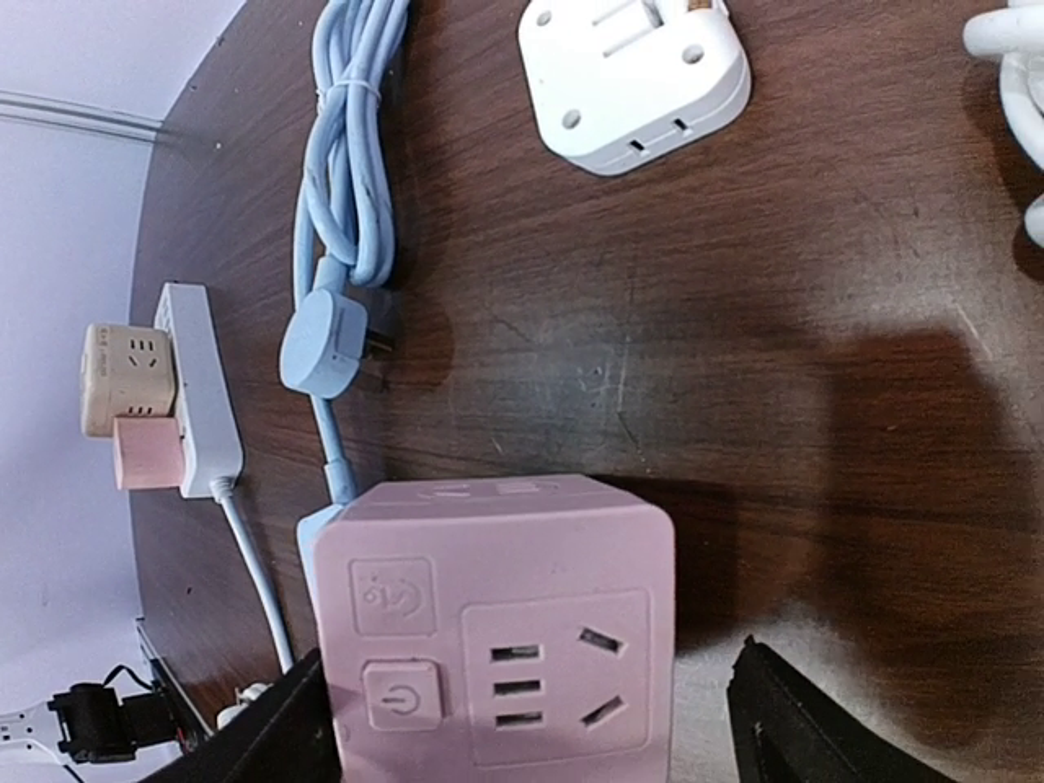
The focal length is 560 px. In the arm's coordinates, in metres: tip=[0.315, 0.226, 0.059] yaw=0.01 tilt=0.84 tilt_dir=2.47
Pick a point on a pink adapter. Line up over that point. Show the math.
Pink adapter: at (495, 612)
Spot straight below the gripper: (539, 684)
Error right in the picture ~ 0.003 m
Error up in the picture ~ 0.019 m
Picture right, in the arm's axes = (cos(yaw), sin(yaw)) = (cos(0.01), sin(0.01)) = (1.000, 0.010)
Picture up, in the arm's axes = (-sin(yaw), cos(yaw)) = (-0.010, 1.000)
Move = error right * picture right + error up * picture up = 0.003 * (1.000, 0.010) + 0.019 * (-0.010, 1.000) = (0.003, 0.019) m
Target = tip + move = (0.315, 0.226) + (0.003, 0.019) = (0.318, 0.245) m
Distance to move = sqrt(0.003**2 + 0.019**2) = 0.019 m
Lined up already (within 0.02 m)? 0.019 < 0.02, so yes
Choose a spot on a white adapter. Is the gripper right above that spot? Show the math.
White adapter: at (632, 77)
Spot straight below the gripper: (539, 684)
Error right in the picture ~ 0.007 m
Error up in the picture ~ 0.131 m
Picture right, in the arm's axes = (cos(yaw), sin(yaw)) = (cos(0.01), sin(0.01)) = (1.000, 0.010)
Picture up, in the arm's axes = (-sin(yaw), cos(yaw)) = (-0.010, 1.000)
Move = error right * picture right + error up * picture up = 0.007 * (1.000, 0.010) + 0.131 * (-0.010, 1.000) = (0.006, 0.131) m
Target = tip + move = (0.315, 0.226) + (0.006, 0.131) = (0.321, 0.357) m
Distance to move = sqrt(0.006**2 + 0.131**2) = 0.131 m
Lined up (within 0.02 m)? 0.131 >= 0.02, so no
